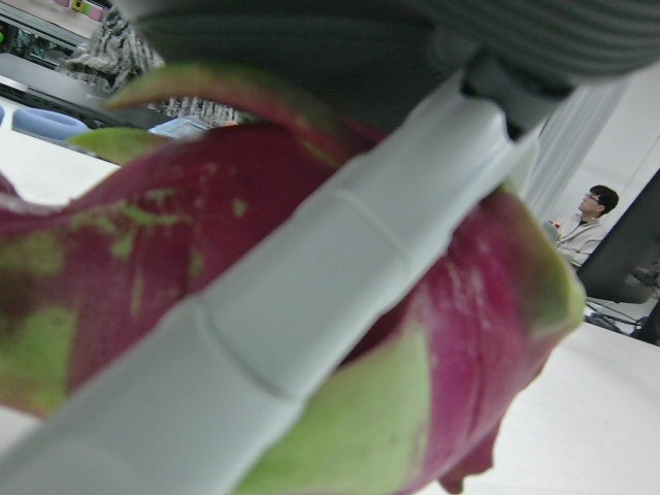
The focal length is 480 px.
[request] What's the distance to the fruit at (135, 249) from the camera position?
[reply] 78 mm
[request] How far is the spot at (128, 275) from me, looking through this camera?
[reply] 77 mm
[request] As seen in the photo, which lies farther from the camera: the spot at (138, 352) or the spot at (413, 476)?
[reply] The spot at (413, 476)
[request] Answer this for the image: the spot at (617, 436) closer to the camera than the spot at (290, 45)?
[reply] No
